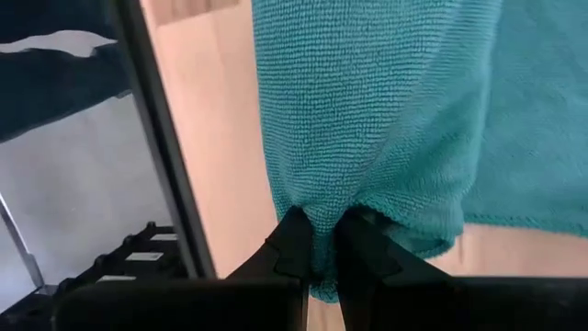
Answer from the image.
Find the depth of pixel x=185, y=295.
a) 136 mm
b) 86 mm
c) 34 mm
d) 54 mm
c)
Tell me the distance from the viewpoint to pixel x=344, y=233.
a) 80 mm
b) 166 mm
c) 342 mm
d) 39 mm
a)
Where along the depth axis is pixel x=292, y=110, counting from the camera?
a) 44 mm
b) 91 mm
b)
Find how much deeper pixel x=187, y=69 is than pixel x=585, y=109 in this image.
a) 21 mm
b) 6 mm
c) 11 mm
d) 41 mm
d)
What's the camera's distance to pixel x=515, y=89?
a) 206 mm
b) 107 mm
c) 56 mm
b)
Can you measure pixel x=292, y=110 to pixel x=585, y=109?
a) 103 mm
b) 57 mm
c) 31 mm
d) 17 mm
a)
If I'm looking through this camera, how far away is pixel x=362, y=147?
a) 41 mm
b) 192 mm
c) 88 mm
c)
